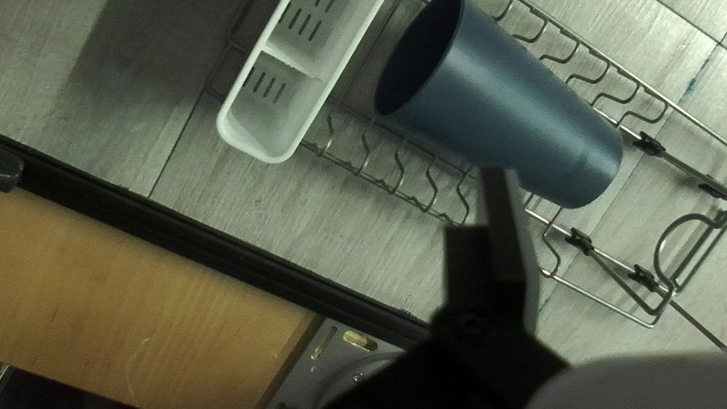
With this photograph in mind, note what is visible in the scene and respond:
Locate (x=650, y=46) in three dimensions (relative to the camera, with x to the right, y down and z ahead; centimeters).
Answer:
(20.8, -11.4, 49.2)

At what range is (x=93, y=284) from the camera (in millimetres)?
512

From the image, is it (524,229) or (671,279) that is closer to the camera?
(524,229)

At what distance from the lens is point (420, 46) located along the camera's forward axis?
1.353 feet

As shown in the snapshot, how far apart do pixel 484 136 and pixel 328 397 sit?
277 mm

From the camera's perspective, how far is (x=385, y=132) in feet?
1.619

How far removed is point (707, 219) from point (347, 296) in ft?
0.965

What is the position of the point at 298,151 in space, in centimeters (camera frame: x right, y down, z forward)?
(-4.4, -3.7, 49.3)

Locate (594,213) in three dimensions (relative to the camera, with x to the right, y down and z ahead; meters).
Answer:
(0.180, 0.007, 0.533)

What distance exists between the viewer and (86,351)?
529mm

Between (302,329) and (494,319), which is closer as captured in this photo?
(494,319)

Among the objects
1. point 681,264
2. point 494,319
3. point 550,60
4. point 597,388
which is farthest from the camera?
point 681,264

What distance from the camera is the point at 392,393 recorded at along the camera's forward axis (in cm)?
10.1

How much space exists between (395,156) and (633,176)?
0.615 feet

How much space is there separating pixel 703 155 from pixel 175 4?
398mm

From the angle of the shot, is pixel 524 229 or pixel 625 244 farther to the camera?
pixel 625 244

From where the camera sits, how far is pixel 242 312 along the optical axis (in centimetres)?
53.2

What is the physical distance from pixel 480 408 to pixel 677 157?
0.488 metres

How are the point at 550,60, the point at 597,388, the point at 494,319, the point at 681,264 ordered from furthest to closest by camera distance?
the point at 681,264 → the point at 550,60 → the point at 494,319 → the point at 597,388

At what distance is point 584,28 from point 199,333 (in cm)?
35.5

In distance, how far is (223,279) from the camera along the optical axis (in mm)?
520

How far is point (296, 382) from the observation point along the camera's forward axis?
0.556 m

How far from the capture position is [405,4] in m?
0.464
